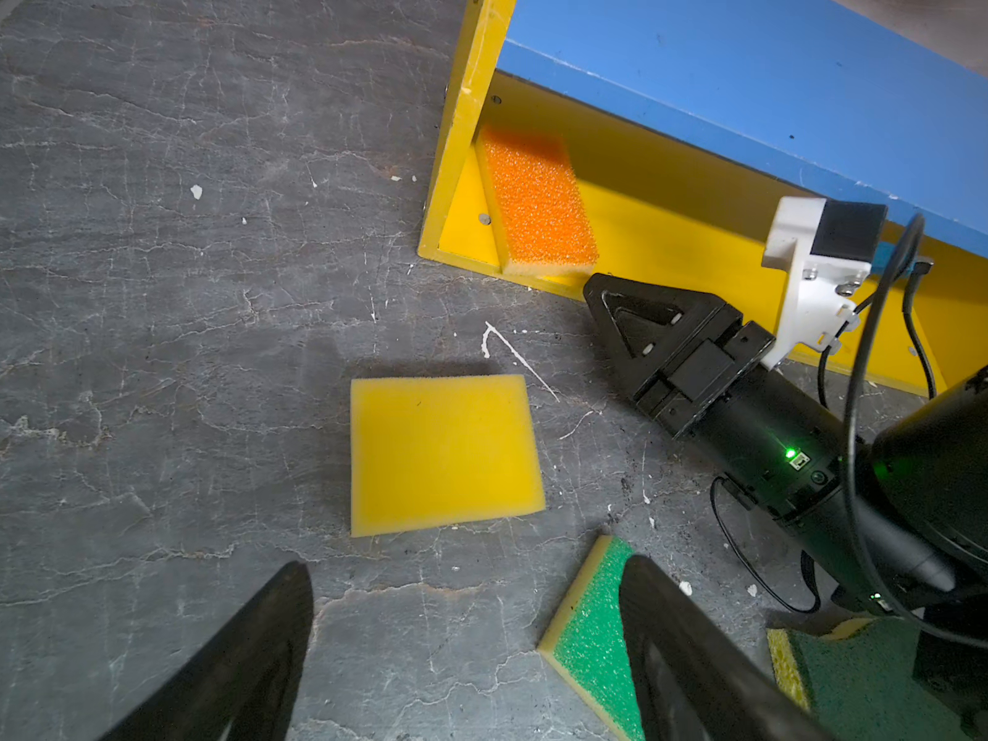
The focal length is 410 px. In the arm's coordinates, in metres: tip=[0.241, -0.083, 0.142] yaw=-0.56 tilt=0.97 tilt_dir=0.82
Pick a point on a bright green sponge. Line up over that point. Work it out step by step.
Bright green sponge: pixel (582, 646)
Where the gripper would land: (393, 587)
Gap right in the image ≈ 0.092 m
Gap up in the image ≈ -0.025 m
Image right, in the arm's axes = (cos(yaw), sin(yaw)) = (cos(-0.56), sin(-0.56)) = (0.847, -0.531)
Image up, in the arm's axes = (-sin(yaw), cos(yaw)) = (0.531, 0.847)
Move = gap right × image right + gap up × image up = 0.092 × (0.847, -0.531) + (-0.025) × (0.531, 0.847) = (0.065, -0.070) m
Goal = tip + move = (0.241, -0.083) + (0.065, -0.070) = (0.306, -0.153) m
Length of the move = √(0.065² + (-0.070)²) = 0.096 m
Lined up to begin with (within 0.02 m)? 0.096 ≥ 0.02, so no
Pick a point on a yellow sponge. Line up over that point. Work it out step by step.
Yellow sponge: pixel (442, 436)
Where the gripper would land: (393, 587)
Gap right in the image ≈ 0.017 m
Gap up in the image ≈ 0.065 m
Image right, in the arm's axes = (cos(yaw), sin(yaw)) = (cos(-0.56), sin(-0.56)) = (0.847, -0.531)
Image up, in the arm's axes = (-sin(yaw), cos(yaw)) = (0.531, 0.847)
Move = gap right × image right + gap up × image up = 0.017 × (0.847, -0.531) + 0.065 × (0.531, 0.847) = (0.049, 0.046) m
Goal = tip + move = (0.241, -0.083) + (0.049, 0.046) = (0.290, -0.037) m
Length of the move = √(0.049² + 0.046²) = 0.067 m
Lined up to begin with (within 0.02 m)? 0.067 ≥ 0.02, so no
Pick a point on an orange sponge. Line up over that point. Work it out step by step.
Orange sponge: pixel (545, 242)
Where the gripper would land: (393, 587)
Gap right in the image ≈ 0.085 m
Gap up in the image ≈ 0.195 m
Image right, in the arm's axes = (cos(yaw), sin(yaw)) = (cos(-0.56), sin(-0.56)) = (0.847, -0.531)
Image up, in the arm's axes = (-sin(yaw), cos(yaw)) = (0.531, 0.847)
Move = gap right × image right + gap up × image up = 0.085 × (0.847, -0.531) + 0.195 × (0.531, 0.847) = (0.176, 0.120) m
Goal = tip + move = (0.241, -0.083) + (0.176, 0.120) = (0.417, 0.037) m
Length of the move = √(0.176² + 0.120²) = 0.213 m
Lined up to begin with (within 0.02 m)? 0.213 ≥ 0.02, so no
